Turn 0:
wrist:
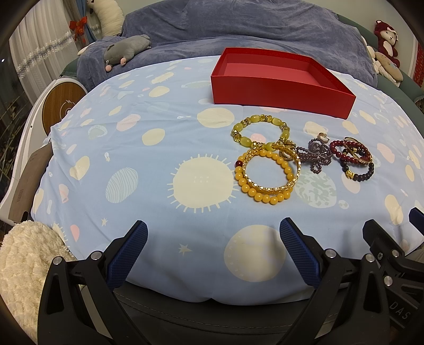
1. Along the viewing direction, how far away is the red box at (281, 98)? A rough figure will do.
21 cm
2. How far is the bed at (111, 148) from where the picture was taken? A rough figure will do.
21 cm
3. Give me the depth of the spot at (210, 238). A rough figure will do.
13 cm
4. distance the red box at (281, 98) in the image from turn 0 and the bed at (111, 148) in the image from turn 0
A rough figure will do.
26 cm
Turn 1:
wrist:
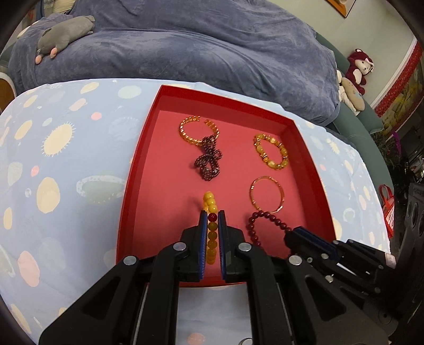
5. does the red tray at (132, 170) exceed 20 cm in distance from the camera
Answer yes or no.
no
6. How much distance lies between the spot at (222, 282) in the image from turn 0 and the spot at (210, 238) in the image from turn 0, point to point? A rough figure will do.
4 cm
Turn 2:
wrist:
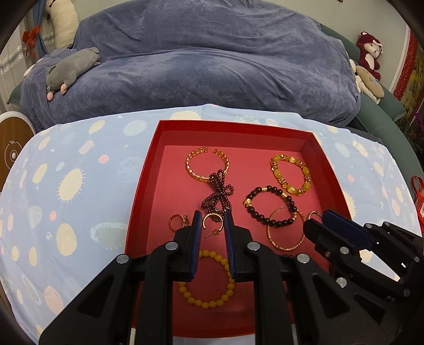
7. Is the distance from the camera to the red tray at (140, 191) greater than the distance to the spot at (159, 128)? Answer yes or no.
no
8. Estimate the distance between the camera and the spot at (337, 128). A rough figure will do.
33 cm
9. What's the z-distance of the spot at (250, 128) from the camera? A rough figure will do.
22 cm
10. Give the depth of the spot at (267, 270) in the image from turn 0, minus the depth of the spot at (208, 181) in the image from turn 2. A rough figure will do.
-11 cm
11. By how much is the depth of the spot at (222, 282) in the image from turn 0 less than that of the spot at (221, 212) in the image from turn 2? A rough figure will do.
8 cm
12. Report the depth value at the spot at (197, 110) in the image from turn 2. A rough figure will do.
31 cm
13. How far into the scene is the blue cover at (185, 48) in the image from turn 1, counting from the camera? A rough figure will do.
58 cm
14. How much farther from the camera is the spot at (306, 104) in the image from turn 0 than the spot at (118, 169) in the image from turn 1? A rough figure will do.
3 cm
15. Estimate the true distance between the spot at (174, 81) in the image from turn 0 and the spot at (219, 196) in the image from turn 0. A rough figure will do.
30 cm
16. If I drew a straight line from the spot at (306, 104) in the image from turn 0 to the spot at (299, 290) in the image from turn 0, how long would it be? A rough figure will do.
24 cm
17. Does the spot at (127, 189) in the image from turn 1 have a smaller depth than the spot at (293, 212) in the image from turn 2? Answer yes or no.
yes
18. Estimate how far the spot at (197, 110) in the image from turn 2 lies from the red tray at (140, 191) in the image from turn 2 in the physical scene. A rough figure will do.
22 cm
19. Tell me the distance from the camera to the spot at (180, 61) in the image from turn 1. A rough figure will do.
58 cm
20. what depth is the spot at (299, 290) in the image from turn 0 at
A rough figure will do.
9 cm
